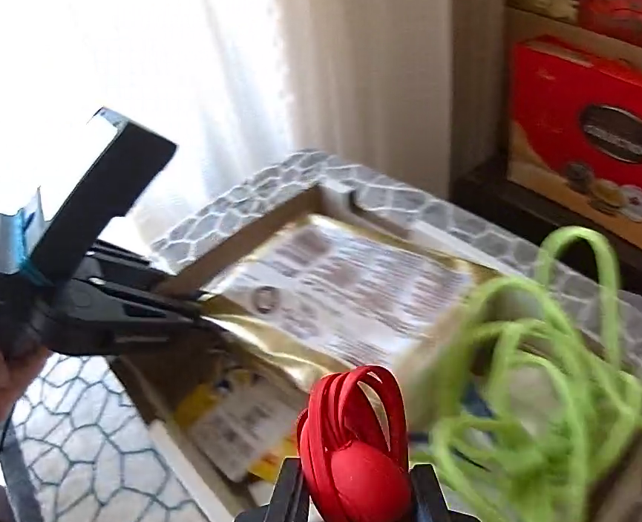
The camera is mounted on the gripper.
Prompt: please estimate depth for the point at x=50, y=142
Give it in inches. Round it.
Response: 19 inches

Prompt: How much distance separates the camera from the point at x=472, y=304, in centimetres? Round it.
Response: 21 centimetres

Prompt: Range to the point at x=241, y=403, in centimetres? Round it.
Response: 24 centimetres

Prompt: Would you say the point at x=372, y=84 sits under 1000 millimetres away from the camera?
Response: yes

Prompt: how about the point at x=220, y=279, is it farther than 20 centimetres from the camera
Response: yes

